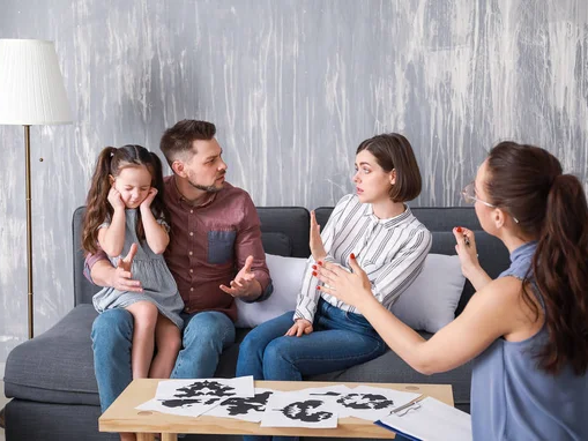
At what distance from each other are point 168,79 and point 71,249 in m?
0.83

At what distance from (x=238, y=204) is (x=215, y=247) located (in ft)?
0.56

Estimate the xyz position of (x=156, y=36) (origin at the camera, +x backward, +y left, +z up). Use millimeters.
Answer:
(-3481, 552, 739)

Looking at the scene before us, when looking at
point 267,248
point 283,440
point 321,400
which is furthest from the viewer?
point 267,248

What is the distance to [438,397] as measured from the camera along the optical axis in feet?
6.70

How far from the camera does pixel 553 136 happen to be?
11.1 feet

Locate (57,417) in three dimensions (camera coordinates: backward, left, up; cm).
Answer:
(-269, 73, -61)

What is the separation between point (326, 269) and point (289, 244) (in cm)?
131

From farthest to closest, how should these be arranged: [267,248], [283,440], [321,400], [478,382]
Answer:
[267,248]
[283,440]
[321,400]
[478,382]

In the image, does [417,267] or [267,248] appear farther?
[267,248]

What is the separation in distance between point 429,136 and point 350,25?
535 mm

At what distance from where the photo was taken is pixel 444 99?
341cm

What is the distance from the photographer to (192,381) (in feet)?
7.06

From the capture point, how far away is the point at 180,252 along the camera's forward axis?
9.76 ft

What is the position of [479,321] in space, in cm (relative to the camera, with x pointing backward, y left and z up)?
(-161, -34, -19)

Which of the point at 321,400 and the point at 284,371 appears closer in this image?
the point at 321,400

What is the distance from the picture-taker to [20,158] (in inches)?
142

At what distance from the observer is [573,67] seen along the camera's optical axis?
11.0 feet

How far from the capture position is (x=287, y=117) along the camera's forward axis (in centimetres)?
348

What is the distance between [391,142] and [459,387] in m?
0.77

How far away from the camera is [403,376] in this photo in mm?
2594

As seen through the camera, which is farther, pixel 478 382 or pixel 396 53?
pixel 396 53

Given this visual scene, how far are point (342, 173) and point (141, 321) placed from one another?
118 cm
